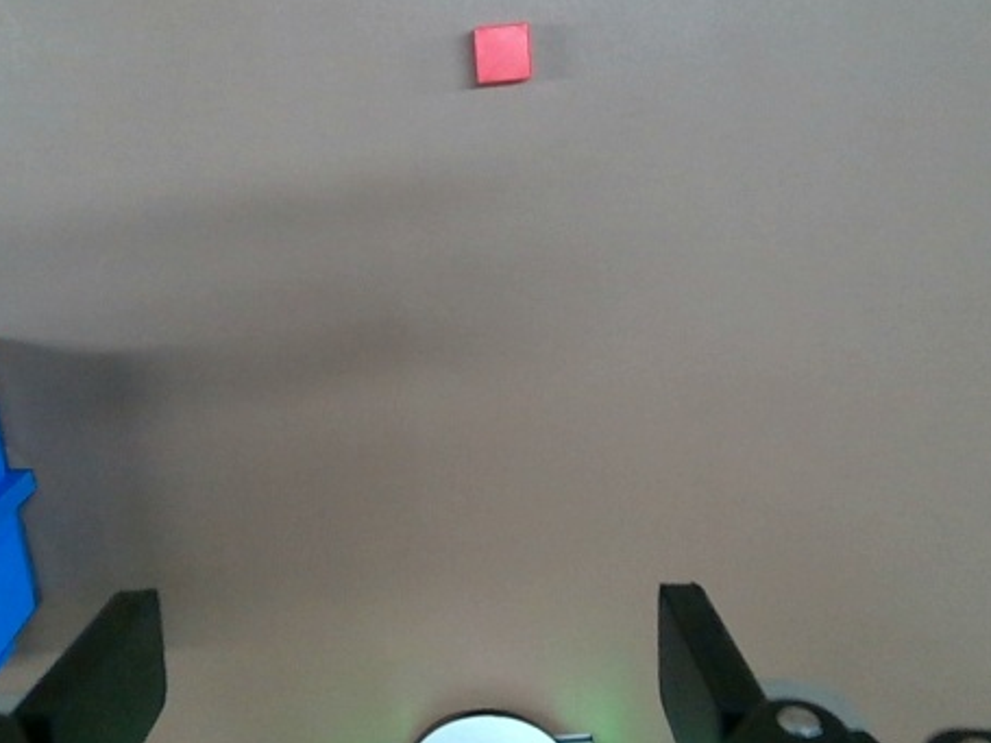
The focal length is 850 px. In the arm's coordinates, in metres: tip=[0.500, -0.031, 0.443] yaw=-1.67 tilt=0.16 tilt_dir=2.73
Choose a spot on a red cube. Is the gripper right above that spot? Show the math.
Red cube: pixel (502, 46)
Where the gripper would land: (475, 213)
Gap right in the picture: about 0.020 m
Gap up in the picture: about 0.113 m
Picture right, in the arm's axes = (cos(yaw), sin(yaw)) = (cos(-1.67), sin(-1.67)) = (-0.099, -0.995)
Picture up, in the arm's axes = (-sin(yaw), cos(yaw)) = (0.995, -0.099)
Move = gap right * picture right + gap up * picture up = 0.020 * (-0.099, -0.995) + 0.113 * (0.995, -0.099) = (0.110, -0.031) m
Target = tip + move = (0.500, -0.031) + (0.110, -0.031) = (0.610, -0.062) m
Length of the move = sqrt(0.110^2 + (-0.031)^2) = 0.114 m
Lined up (within 0.02 m)? 0.114 >= 0.02, so no
